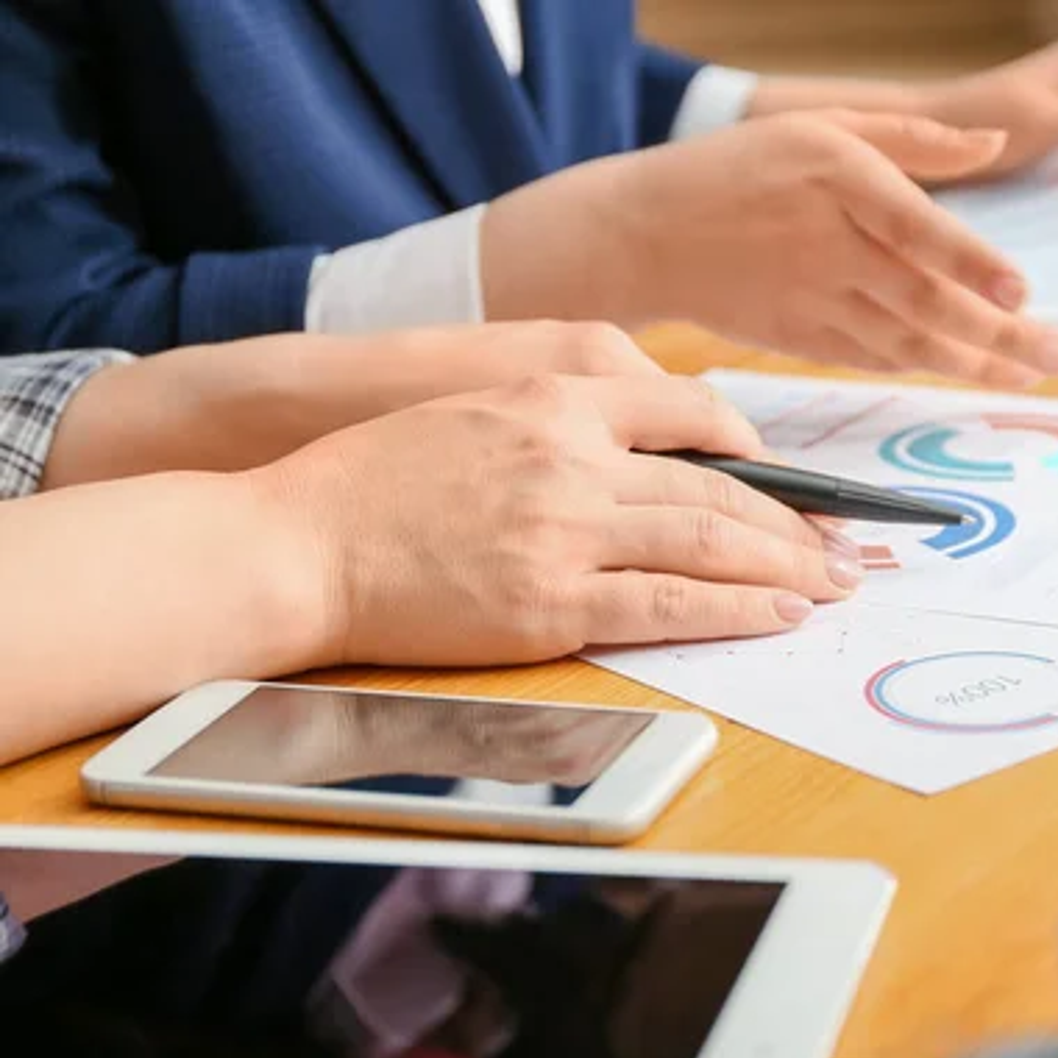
Between the black pen at (x=828, y=494) and the white smartphone at (x=405, y=764), the distance is 155 mm.
Measured from the camera, the point at (x=438, y=547) is 763 mm away.
Of the two, the white smartphone and the point at (x=558, y=37), the farther is the point at (x=558, y=37).
